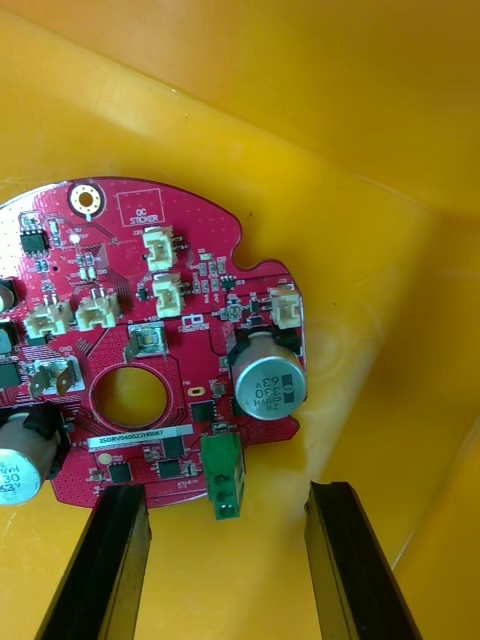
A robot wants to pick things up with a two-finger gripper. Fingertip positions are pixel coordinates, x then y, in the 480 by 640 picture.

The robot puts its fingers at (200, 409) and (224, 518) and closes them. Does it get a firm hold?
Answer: Yes

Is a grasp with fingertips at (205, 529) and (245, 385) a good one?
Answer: No

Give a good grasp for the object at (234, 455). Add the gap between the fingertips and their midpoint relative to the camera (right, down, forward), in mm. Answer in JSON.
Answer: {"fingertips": [[162, 471], [282, 458]], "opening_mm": 32, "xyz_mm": [-2, 42, 106]}

